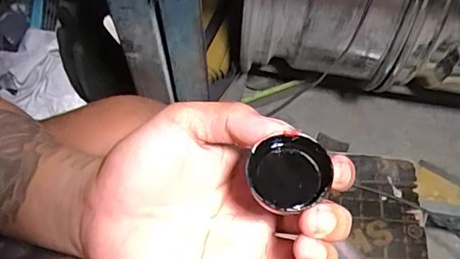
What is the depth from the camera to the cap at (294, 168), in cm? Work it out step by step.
Opposite edges: (245, 173), (333, 173)
Actual size parallel to the image plane ≈ 4.0 cm
Size in pixels = 333 - 245 = 88 px
Focal length ≈ 460 px
Depth = focal length · actual size / size in pixels = 460 · 4.0 / 88 = 20.9 cm
